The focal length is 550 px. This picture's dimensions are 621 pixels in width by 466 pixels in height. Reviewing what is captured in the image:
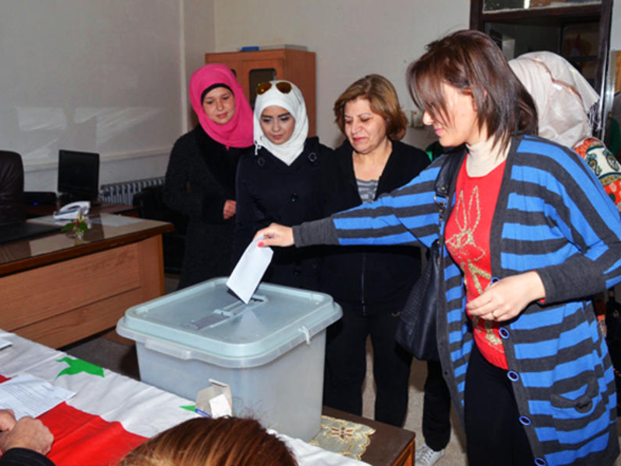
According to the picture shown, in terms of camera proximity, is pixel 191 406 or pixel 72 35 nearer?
pixel 191 406

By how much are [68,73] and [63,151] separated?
79 cm

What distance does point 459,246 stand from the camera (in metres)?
1.19

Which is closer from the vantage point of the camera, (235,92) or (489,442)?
(489,442)

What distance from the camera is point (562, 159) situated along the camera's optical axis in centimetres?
106

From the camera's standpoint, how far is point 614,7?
3.54 metres

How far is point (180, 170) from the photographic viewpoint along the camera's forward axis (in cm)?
244

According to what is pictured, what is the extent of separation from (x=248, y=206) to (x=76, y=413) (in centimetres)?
112

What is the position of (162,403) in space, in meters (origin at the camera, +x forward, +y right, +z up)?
(1.11, -0.30, -0.34)

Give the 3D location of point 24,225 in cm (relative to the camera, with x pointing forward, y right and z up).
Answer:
(268, -140, 4)

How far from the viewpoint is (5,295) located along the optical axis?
7.12 feet

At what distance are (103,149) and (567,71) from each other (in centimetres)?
390

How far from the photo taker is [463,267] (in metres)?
1.21

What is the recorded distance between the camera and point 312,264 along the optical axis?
2010mm

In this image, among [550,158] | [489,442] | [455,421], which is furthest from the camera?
[455,421]

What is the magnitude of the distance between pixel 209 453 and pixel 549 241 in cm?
82

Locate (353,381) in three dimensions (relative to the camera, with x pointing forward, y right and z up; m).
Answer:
(1.95, 0.15, -0.53)

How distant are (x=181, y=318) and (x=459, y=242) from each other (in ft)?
2.04

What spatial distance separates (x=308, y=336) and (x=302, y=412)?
167mm

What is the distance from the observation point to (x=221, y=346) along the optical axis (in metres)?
1.04

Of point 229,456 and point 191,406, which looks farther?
point 191,406

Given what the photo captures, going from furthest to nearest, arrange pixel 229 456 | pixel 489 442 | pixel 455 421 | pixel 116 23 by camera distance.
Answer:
1. pixel 116 23
2. pixel 455 421
3. pixel 489 442
4. pixel 229 456

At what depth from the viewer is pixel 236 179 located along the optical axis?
2102mm
